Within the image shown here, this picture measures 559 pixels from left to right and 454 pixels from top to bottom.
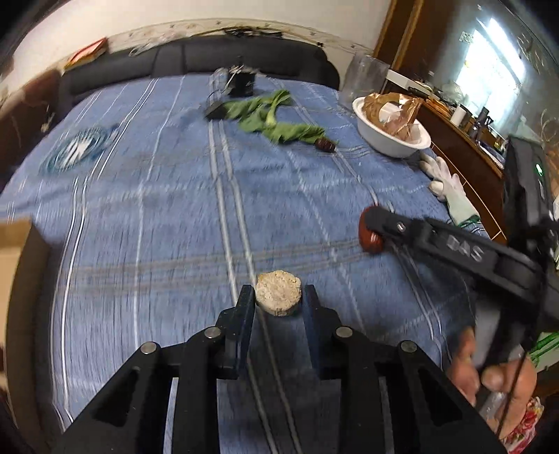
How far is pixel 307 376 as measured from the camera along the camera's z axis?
0.11 meters

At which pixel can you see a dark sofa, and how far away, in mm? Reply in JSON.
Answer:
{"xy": [196, 59], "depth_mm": 782}

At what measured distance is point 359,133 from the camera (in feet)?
1.05

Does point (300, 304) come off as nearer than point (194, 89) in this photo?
Yes

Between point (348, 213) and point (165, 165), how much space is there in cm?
19.7

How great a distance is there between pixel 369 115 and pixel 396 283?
258mm

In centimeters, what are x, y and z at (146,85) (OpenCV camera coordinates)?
(-32.2, -36.7, 35.5)

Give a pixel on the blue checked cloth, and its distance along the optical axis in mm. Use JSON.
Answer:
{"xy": [157, 210], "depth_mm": 163}

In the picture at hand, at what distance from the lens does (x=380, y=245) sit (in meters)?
0.17

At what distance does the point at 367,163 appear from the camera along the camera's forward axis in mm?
269

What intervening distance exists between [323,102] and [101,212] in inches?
17.78

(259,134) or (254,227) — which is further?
(259,134)

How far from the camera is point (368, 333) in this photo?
0.14 meters

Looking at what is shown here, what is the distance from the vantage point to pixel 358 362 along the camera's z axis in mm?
60

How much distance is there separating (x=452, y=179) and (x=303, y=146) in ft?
0.98

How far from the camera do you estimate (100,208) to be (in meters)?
0.15

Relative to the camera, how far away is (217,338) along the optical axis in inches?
2.94

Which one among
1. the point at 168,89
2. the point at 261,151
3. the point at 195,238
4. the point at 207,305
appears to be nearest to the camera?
the point at 207,305

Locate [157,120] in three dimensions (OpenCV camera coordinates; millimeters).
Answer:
(-187, -177, 258)
